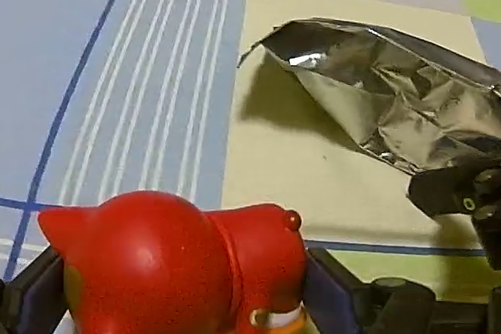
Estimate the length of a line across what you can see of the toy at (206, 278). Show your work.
Real span ≈ 6.0 cm
Edges: (64, 290), (304, 271)
Span in pixels = √((304 - 64)² + (290 - 271)²) = 241 px
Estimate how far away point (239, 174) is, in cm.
22.0
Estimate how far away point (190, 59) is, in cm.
26.5
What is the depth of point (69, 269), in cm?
12.6
